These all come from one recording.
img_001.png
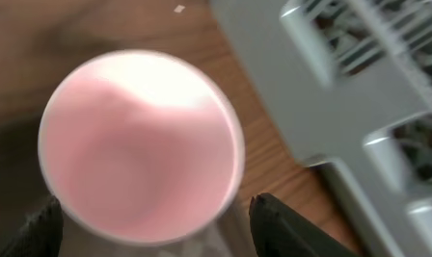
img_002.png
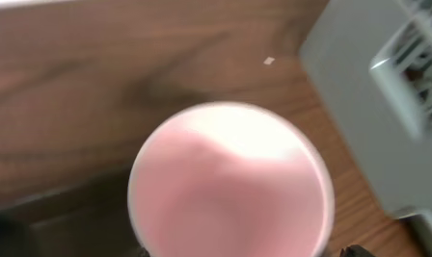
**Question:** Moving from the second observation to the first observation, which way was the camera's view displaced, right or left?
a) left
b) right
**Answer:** b) right

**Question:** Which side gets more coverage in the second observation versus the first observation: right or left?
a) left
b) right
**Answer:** a) left

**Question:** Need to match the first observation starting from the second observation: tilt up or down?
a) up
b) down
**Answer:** b) down

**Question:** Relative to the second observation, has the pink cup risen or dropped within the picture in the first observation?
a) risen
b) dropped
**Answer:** a) risen

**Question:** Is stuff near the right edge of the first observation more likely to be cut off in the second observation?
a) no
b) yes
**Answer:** b) yes

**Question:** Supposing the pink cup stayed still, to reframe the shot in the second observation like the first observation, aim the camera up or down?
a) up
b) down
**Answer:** b) down

